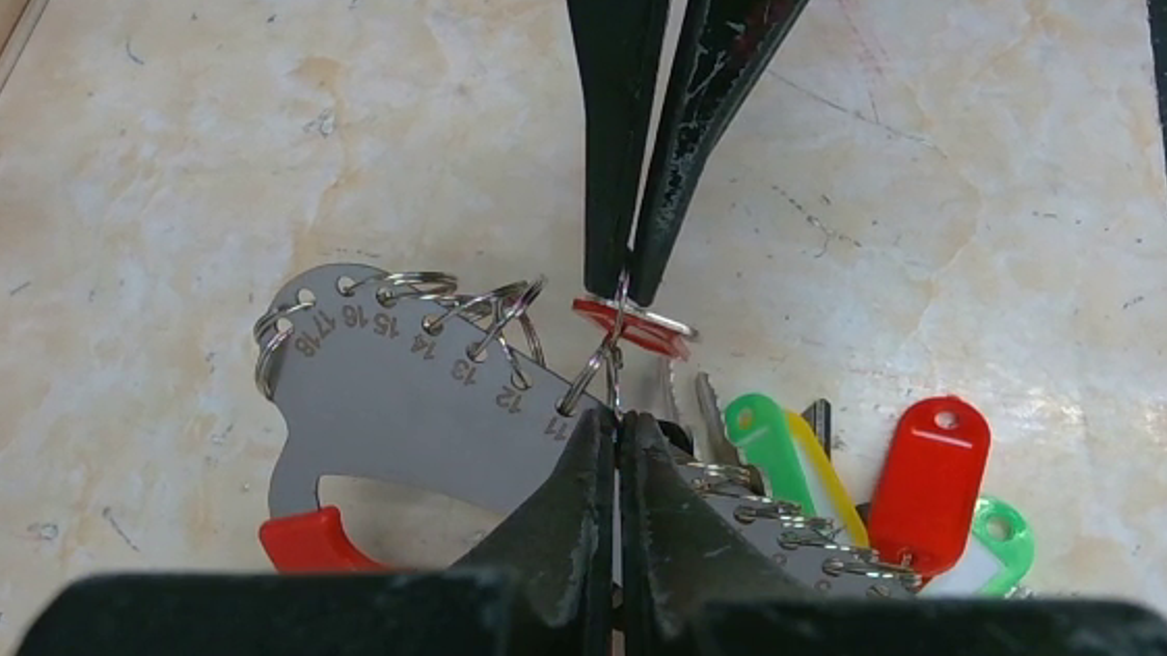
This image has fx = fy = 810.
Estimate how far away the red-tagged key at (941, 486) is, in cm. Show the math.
Physical span ≈ 2.2 cm
Edge pixels: (883, 467), (977, 499)
Apparent span = sqrt((977 - 883)^2 + (499 - 467)^2) = 99 px
Distance = focal length * physical span / apparent span = 810 * 2.2 / 99 = 18.0 cm
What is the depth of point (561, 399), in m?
0.154
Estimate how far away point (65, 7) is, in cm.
33.3
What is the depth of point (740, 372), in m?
0.222
